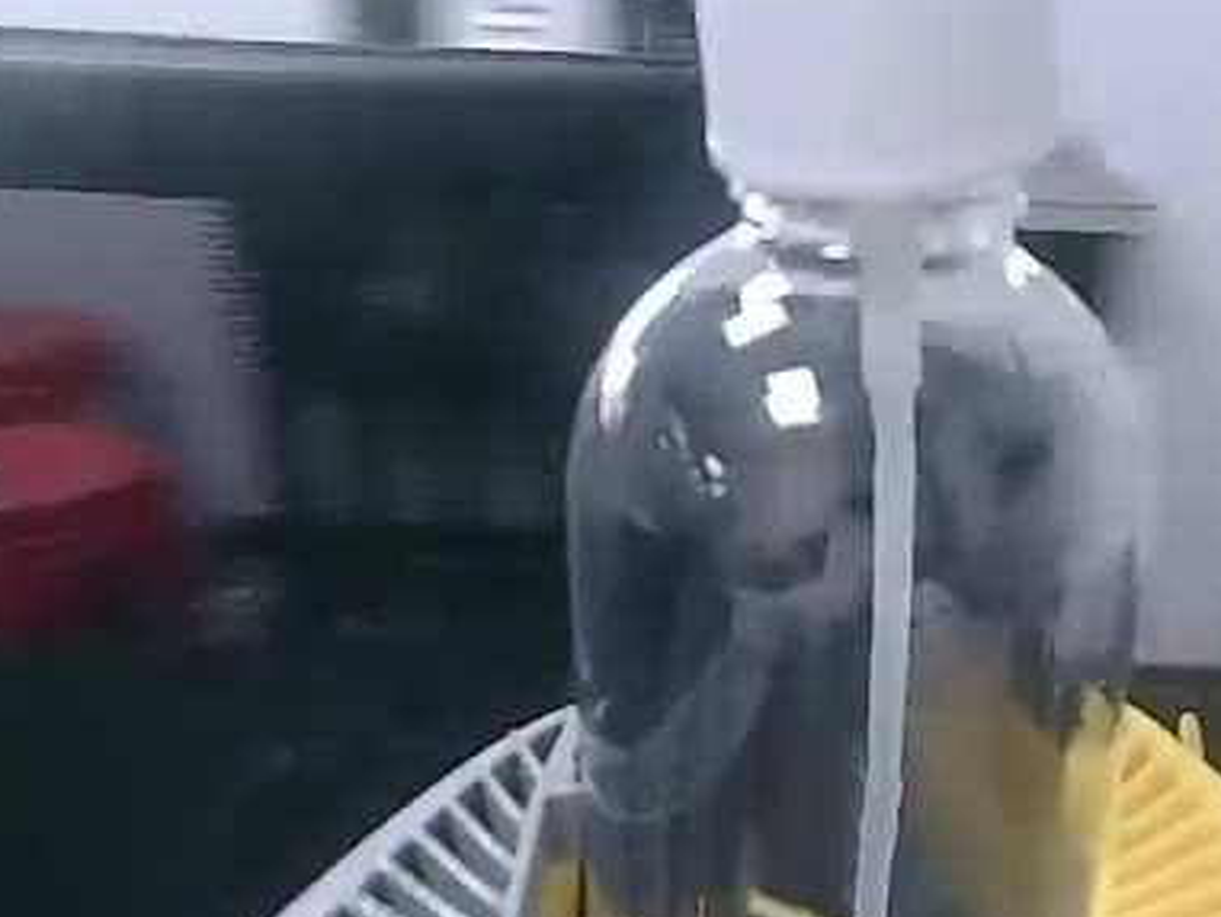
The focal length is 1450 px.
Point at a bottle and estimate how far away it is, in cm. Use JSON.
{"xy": [854, 479], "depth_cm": 9.3}
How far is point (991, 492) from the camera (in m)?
0.094
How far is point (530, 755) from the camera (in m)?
0.117
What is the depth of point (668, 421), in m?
0.097
